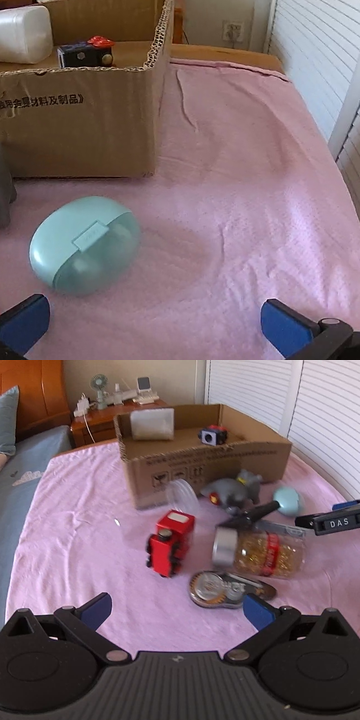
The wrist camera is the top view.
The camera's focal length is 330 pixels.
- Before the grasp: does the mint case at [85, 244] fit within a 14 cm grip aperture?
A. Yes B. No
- A. Yes
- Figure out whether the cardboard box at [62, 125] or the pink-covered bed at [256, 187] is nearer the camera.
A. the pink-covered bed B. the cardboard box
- B. the cardboard box
